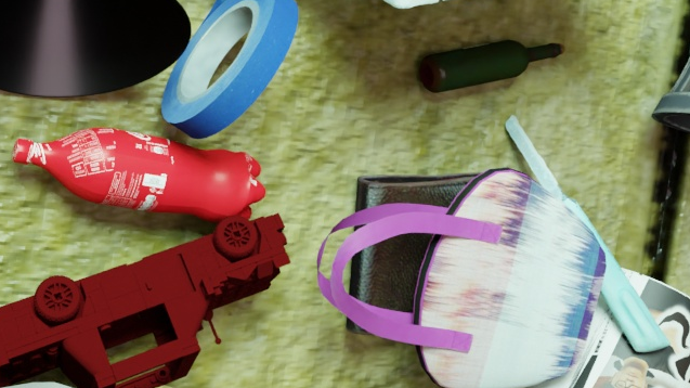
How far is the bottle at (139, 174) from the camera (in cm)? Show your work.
Endpoints: (13, 149), (265, 195)
Physical size ≈ 14.1 cm
Size in the image = √((265 - 13)² + (195 - 149)²) = 256 px
Focal length ≈ 990 px
Distance = focal length × physical size / size in the image = 990 × 14.1 / 256 = 54.5 cm
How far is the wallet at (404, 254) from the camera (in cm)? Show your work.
Endpoints: (412, 176), (412, 311)
Physical size ≈ 8.6 cm
Size in the image = 311 - 176 = 135 px
Distance = focal length × physical size / size in the image = 990 × 8.6 / 135 = 63.1 cm
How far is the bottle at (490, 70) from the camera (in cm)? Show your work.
Endpoints: (417, 76), (563, 50)
Physical size ≈ 9.6 cm
Size in the image = √((563 - 417)² + (76 - 50)²) = 148 px
Distance = focal length × physical size / size in the image = 990 × 9.6 / 148 = 64.2 cm
